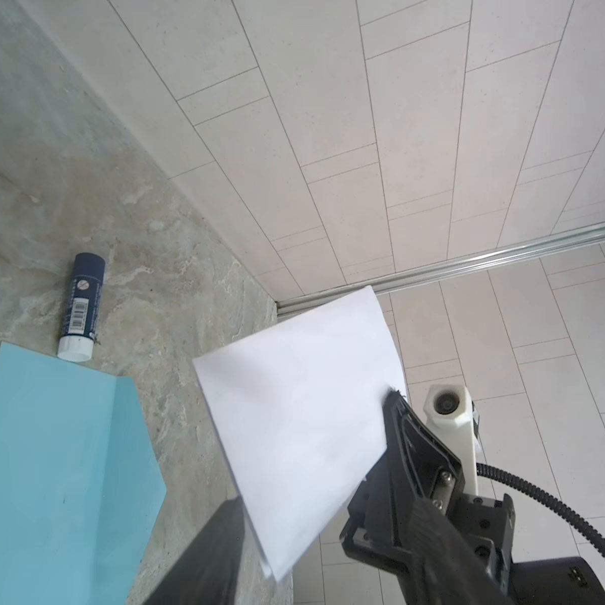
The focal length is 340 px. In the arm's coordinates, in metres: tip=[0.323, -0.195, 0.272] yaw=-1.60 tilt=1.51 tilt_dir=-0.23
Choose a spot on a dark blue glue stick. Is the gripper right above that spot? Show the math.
Dark blue glue stick: at (82, 301)
Where the gripper would land: left of the picture
Offset right in the picture ~ 0.014 m
Offset up in the picture ~ 0.217 m
Picture right, in the arm's axes = (cos(yaw), sin(yaw)) = (cos(-1.60), sin(-1.60)) = (-0.029, -1.000)
Picture up, in the arm's axes = (-sin(yaw), cos(yaw)) = (1.000, -0.029)
Move = offset right * picture right + offset up * picture up = 0.014 * (-0.029, -1.000) + 0.217 * (1.000, -0.029) = (0.217, -0.020) m
Target = tip + move = (0.323, -0.195) + (0.217, -0.020) = (0.540, -0.215) m
Distance to move = sqrt(0.217**2 + (-0.020)**2) = 0.218 m
Lined up (within 0.02 m)? 0.218 >= 0.02, so no
